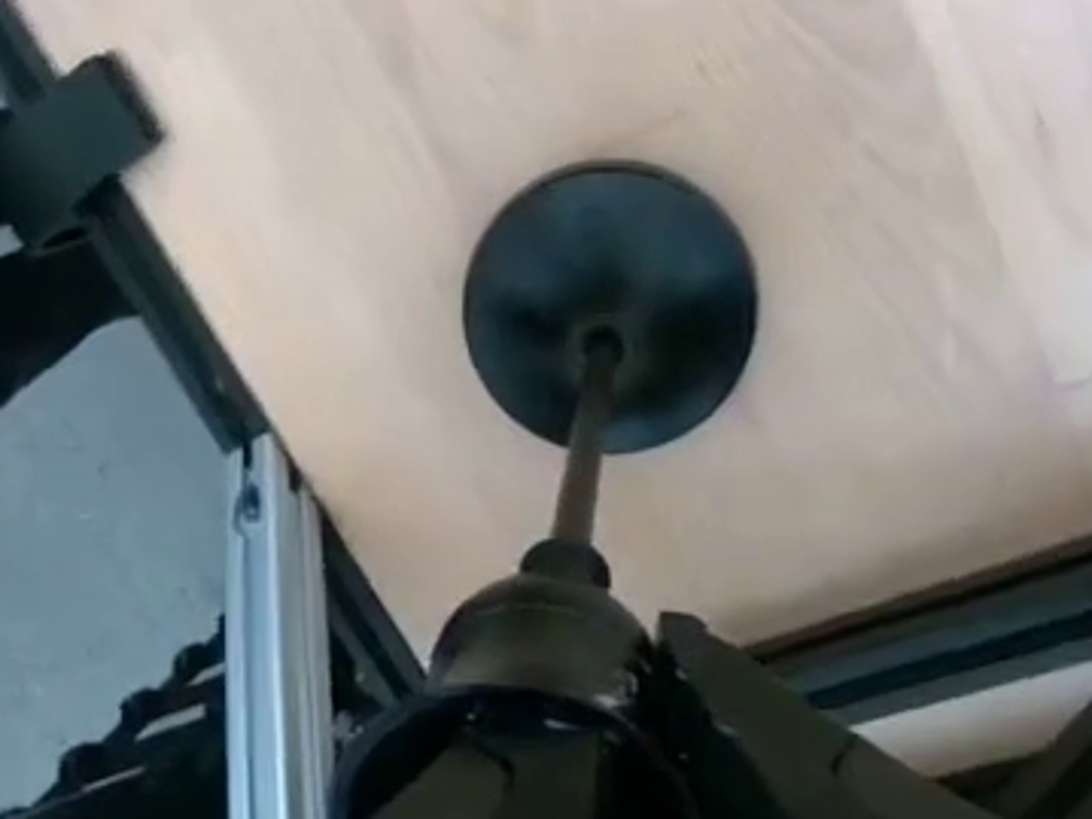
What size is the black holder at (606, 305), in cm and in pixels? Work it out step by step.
True size: about 6.8 cm
Edges: (463, 307), (755, 307)
Size in the image = 755 - 463 = 292 px
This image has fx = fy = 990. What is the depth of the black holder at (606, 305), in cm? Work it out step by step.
Depth = focal length * true size / size in the image = 990 * 6.8 / 292 = 23.1 cm
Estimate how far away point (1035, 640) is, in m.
0.223
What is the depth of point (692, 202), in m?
0.218
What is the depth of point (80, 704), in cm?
154.1
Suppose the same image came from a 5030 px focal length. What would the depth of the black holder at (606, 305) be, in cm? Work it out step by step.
Depth = focal length * true size / size in the image = 5030 * 6.8 / 292 = 117.1 cm
